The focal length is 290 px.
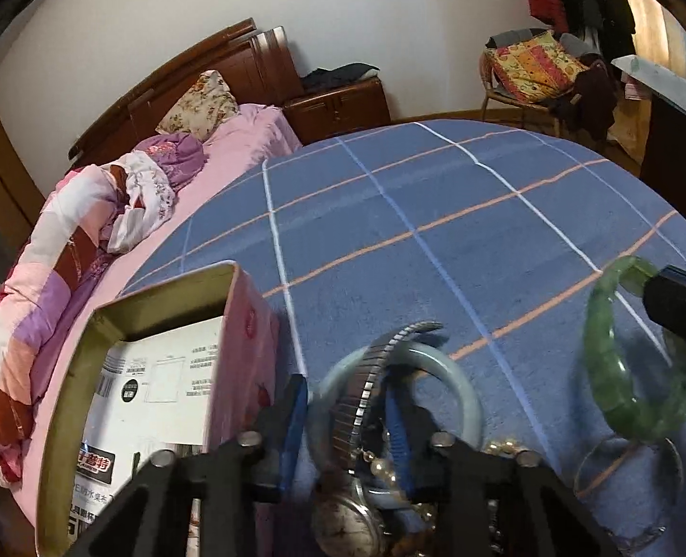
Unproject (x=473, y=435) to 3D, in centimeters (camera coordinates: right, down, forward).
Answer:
(4.9, 5.7, 9.1)

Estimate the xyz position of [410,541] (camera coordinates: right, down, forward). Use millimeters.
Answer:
(24, 89, 69)

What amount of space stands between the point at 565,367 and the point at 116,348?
297 mm

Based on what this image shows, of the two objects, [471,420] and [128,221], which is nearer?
[471,420]

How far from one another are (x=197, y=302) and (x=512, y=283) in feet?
0.61

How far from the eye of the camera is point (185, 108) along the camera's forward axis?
1.25 metres

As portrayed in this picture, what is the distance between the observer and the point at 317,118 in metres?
1.41

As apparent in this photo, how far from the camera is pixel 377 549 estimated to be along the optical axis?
0.222 feet

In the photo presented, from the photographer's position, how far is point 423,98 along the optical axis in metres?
1.68

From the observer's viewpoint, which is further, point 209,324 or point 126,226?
point 126,226

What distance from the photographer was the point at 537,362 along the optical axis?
11.1cm

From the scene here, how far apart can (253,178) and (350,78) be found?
4.721ft

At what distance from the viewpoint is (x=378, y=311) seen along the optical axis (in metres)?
0.16

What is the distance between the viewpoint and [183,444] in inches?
4.92

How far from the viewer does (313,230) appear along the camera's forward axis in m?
0.22

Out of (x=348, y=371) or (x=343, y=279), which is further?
(x=343, y=279)

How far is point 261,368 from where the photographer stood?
13.2cm

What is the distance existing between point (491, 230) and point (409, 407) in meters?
0.14

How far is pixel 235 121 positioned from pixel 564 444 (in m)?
1.59

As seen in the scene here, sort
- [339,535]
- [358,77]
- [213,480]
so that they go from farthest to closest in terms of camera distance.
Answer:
[358,77] > [339,535] > [213,480]

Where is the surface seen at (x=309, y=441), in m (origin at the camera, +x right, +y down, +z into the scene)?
(-0.014, 0.066, 0.106)

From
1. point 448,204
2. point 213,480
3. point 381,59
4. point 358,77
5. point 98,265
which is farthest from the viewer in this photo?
point 381,59

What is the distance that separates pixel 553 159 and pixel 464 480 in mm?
272
